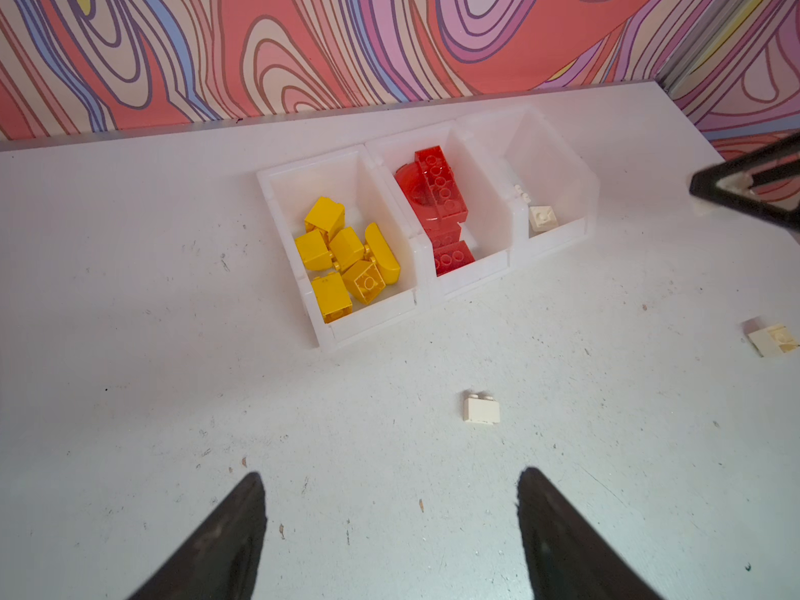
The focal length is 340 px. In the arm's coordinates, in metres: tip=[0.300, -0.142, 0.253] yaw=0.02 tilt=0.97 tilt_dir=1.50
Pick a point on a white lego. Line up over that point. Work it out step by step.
White lego: pixel (481, 410)
Where the gripper would land: (350, 499)
Error right in the image ≈ 0.125 m
Error up in the image ≈ 0.072 m
Image right, in the arm's axes = (cos(yaw), sin(yaw)) = (cos(0.02), sin(0.02)) = (1.000, 0.020)
Image up, in the arm's axes = (-sin(yaw), cos(yaw)) = (-0.020, 1.000)
Move = error right × image right + error up × image up = 0.125 × (1.000, 0.020) + 0.072 × (-0.020, 1.000) = (0.124, 0.074) m
Target = tip + move = (0.300, -0.142) + (0.124, 0.074) = (0.424, -0.068) m
Length of the move = √(0.124² + 0.074²) = 0.144 m
Lined up before moving (within 0.02 m)? 0.144 ≥ 0.02, so no
